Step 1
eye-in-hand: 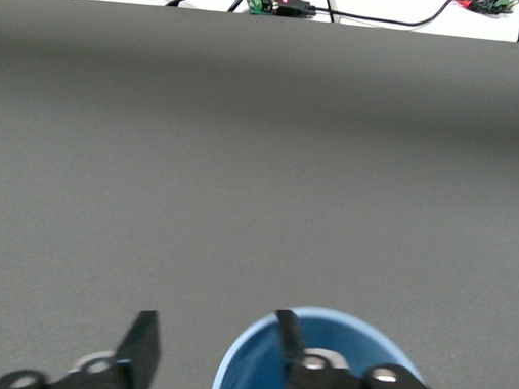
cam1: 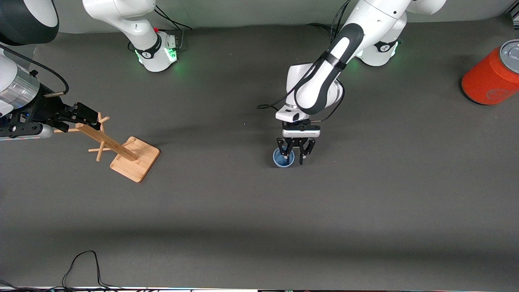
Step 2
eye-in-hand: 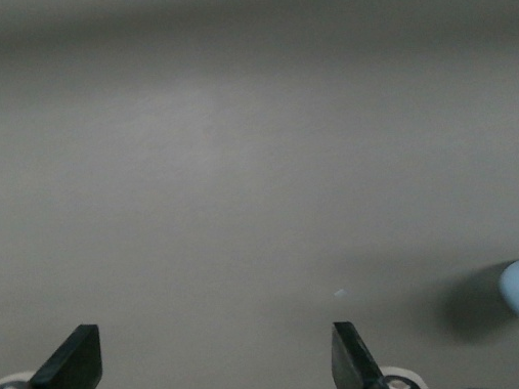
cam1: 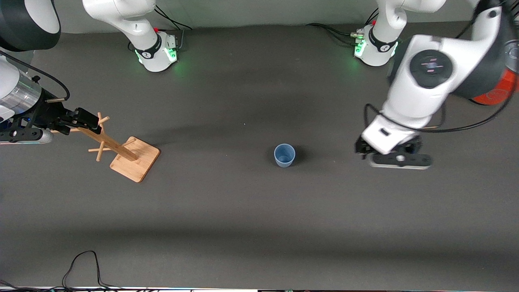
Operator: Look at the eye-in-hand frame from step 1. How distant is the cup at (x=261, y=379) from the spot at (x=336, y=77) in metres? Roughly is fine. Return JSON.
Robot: {"estimate_m": 0.35}
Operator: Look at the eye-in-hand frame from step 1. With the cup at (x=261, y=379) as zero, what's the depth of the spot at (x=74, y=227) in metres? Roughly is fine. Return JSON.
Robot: {"estimate_m": 0.13}
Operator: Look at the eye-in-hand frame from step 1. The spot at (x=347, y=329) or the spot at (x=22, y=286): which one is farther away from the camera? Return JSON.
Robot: {"estimate": "spot at (x=22, y=286)"}
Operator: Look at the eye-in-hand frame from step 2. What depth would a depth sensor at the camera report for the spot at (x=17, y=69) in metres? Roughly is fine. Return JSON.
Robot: {"estimate_m": 0.51}
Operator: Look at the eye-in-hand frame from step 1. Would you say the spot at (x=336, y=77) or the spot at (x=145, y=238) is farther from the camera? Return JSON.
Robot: {"estimate": "spot at (x=336, y=77)"}
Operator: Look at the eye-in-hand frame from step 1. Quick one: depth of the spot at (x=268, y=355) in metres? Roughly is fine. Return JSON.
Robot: {"estimate_m": 0.16}
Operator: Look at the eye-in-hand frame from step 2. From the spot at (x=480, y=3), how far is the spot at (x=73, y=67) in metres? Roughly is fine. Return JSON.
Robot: {"estimate_m": 0.49}
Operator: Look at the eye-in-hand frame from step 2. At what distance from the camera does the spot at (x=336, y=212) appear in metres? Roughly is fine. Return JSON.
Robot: {"estimate_m": 0.48}
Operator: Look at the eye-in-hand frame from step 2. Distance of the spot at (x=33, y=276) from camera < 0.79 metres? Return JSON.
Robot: {"estimate": true}
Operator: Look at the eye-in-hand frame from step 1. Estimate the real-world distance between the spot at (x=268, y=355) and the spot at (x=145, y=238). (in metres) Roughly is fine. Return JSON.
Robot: {"estimate_m": 0.16}
